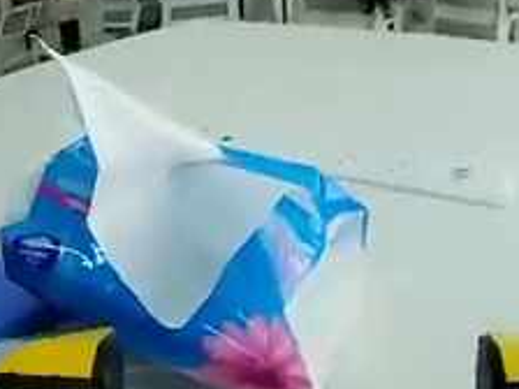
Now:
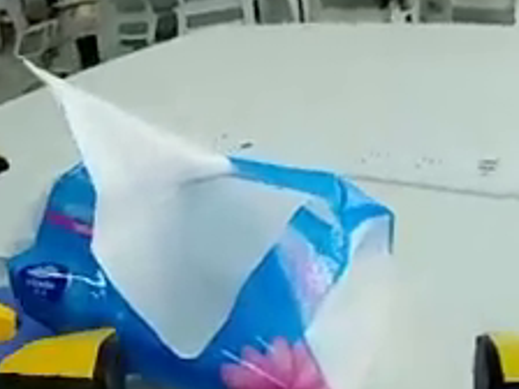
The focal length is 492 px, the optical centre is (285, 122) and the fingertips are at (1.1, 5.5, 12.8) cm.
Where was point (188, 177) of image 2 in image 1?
[180, 160]
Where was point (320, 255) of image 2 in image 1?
[300, 241]
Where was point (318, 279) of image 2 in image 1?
[297, 262]
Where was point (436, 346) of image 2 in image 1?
[408, 334]
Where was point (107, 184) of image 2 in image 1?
[110, 159]
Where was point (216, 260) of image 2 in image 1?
[204, 238]
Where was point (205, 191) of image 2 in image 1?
[195, 174]
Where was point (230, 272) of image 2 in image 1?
[217, 250]
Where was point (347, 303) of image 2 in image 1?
[322, 287]
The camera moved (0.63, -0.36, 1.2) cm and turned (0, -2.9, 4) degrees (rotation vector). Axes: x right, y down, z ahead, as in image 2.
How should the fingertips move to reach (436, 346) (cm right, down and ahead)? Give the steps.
Same point in image 1: (408, 334)
Lens distortion: too large to triangulate
Depth ≈ 19.3 cm
Right of the camera ≈ 6.6 cm
Down from the camera ≈ 9.9 cm
From the fingertips = (right, down, depth) - fingertips = (6.6, 9.9, 19.3) - (1.1, 5.5, 12.8) = (5.5, 4.4, 6.5) cm
Is that point where the fingertips would close? no
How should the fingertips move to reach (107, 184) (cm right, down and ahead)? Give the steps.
Same point in image 1: (110, 159)
Lens distortion: small
Without the rotation = (110, 159) rotated by (0, 2.9, -4) degrees = (140, 169)
Disparity in x = 140 - 107 = 33 px
Pixels from centre = 140 - 285 = -145 px
Depth = (focal length · move right - pixels from centre · move ahead) / disparity = (492 · 0.63 - (-145) · 1.2) / 33 = (309.96 - (-174)) / 33 = 483.96 / 33 = 14.7 cm
Right of the camera ≈ -5.6 cm
Down from the camera ≈ 2.0 cm
From the fingertips = (right, down, depth) - fingertips = (-5.6, 2.0, 14.7) - (1.1, 5.5, 12.8) = (-6.7, -3.5, 1.9) cm
Is that point where the fingertips would close? no
